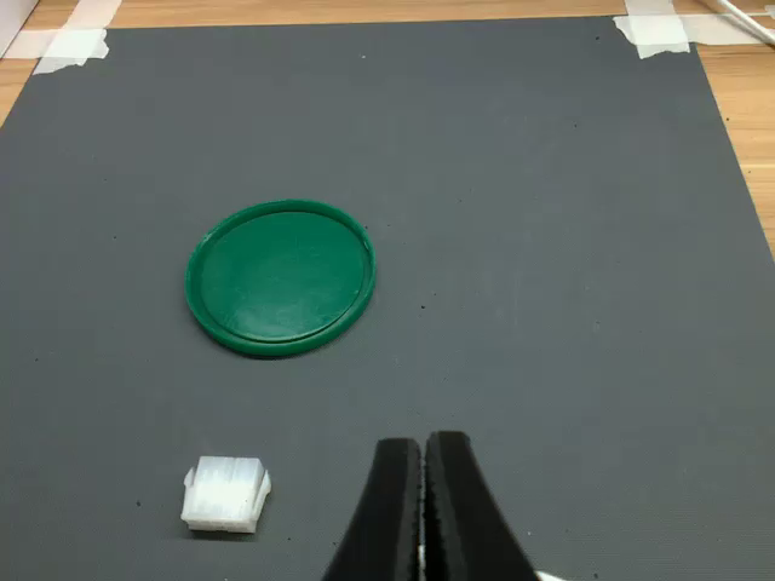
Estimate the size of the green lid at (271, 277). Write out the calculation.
Physical size ≈ 8.4 cm
Endpoints: (185, 277), (374, 277)
Size in the image = 374 - 185 = 189 px
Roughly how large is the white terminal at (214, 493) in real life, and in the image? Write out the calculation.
Physical size ≈ 2.8 cm
Endpoints: (186, 492), (265, 496)
Size in the image = √((265 - 186)² + (496 - 492)²) = 79 px
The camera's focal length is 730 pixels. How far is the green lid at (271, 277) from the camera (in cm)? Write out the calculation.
Depth = focal length × physical size / size in the image = 730 × 8.4 / 189 = 32.4 cm
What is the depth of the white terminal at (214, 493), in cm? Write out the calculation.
Depth = focal length × physical size / size in the image = 730 × 2.8 / 79 = 25.9 cm
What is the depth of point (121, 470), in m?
0.283
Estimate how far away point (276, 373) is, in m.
0.305
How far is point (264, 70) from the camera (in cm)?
43.8
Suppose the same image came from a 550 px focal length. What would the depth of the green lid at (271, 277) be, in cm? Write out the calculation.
Depth = focal length × physical size / size in the image = 550 × 8.4 / 189 = 24.4 cm
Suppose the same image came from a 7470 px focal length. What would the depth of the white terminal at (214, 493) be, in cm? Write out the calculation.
Depth = focal length × physical size / size in the image = 7470 × 2.8 / 79 = 264.8 cm
